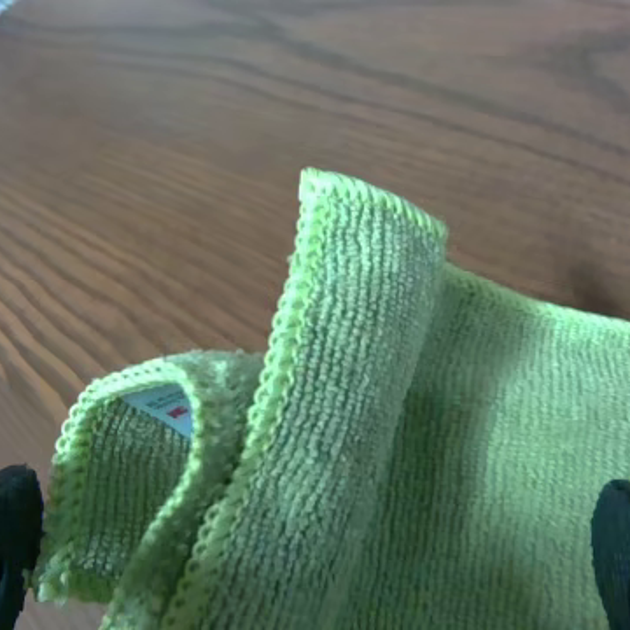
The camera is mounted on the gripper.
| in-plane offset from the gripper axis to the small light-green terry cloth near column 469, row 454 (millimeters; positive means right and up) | [41, -26] |
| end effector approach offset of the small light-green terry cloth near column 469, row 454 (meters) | 0.051 |
